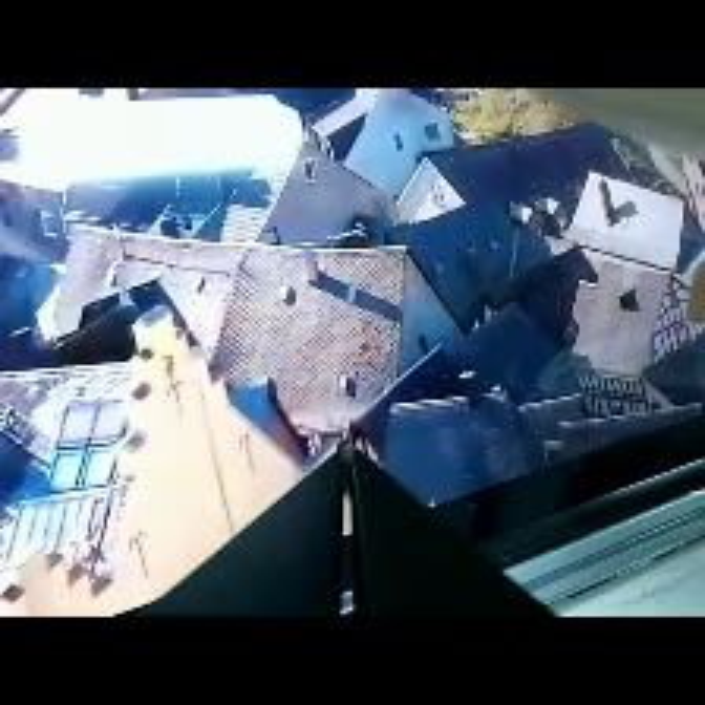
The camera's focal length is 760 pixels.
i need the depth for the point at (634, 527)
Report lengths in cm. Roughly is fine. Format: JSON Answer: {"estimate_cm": 58}
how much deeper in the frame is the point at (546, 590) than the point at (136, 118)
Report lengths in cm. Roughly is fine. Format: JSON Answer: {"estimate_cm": 10}
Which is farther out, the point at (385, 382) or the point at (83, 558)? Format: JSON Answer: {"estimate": "point at (385, 382)"}
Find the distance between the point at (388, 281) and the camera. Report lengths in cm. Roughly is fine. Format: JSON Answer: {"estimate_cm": 50}
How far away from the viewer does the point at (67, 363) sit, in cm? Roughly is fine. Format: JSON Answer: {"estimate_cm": 42}
